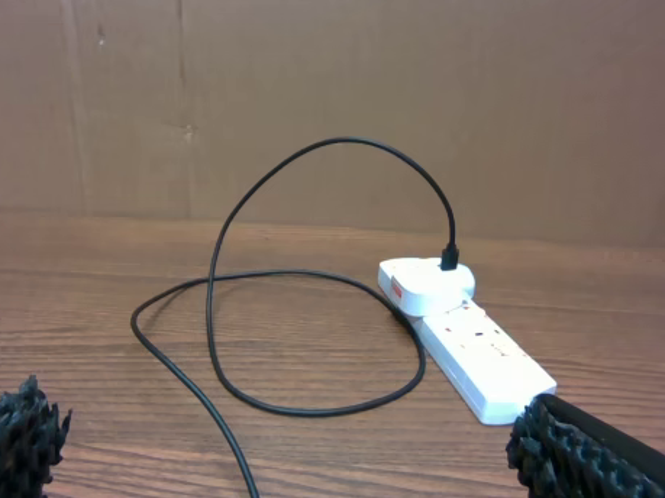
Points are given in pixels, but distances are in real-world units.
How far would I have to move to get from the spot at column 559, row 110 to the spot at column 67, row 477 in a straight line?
61.1 centimetres

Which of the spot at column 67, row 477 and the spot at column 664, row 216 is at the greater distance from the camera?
The spot at column 664, row 216

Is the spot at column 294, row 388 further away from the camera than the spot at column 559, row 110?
No

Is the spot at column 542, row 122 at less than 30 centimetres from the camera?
No

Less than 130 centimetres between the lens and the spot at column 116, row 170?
Yes

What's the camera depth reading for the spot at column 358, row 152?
59.9 centimetres

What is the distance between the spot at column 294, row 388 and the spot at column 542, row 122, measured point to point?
44.6 centimetres

